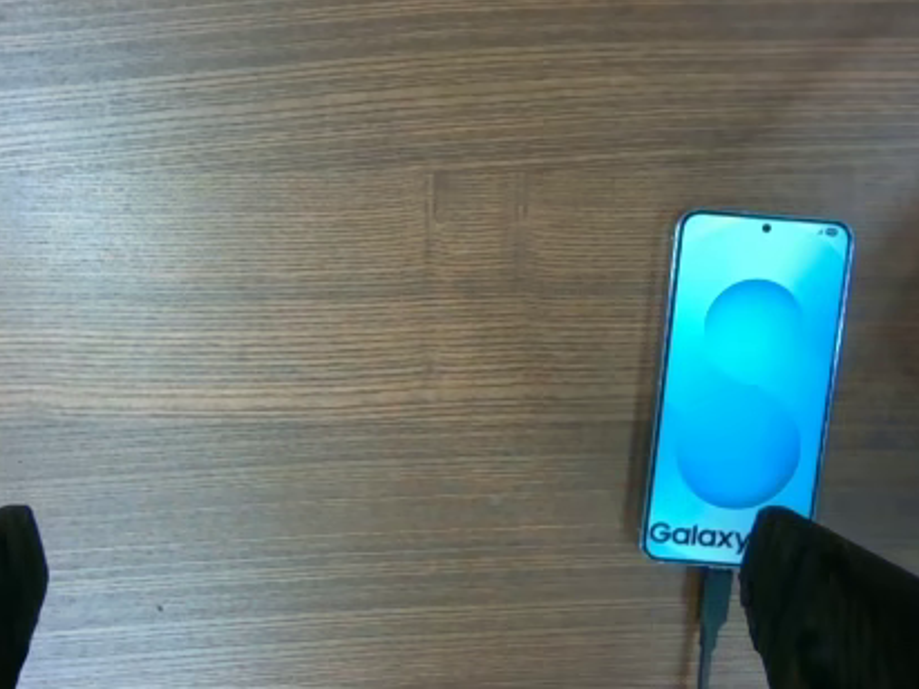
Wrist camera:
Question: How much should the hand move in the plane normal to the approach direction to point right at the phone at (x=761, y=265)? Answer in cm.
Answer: Right: 14.3 cm; down: 4.5 cm.

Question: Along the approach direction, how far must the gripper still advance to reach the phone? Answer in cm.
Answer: Approx. 19.1 cm.

